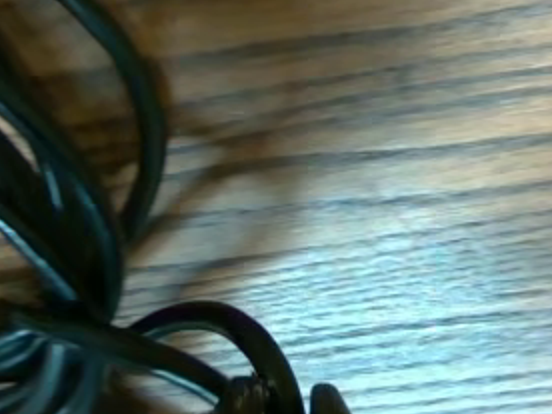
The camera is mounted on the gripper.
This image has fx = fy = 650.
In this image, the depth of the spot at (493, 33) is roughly 4.3 inches.
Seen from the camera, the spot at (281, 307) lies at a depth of 5.3 inches.
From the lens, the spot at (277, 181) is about 4.8 inches away.
